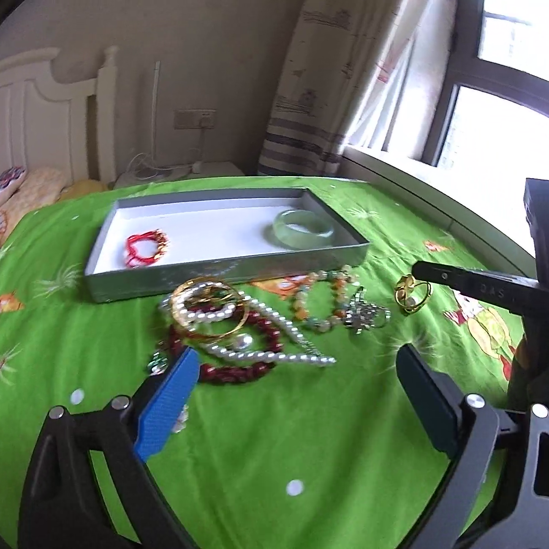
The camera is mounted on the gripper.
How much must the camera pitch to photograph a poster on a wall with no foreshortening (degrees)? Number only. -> 38
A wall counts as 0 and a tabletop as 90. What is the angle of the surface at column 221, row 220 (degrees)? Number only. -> 90
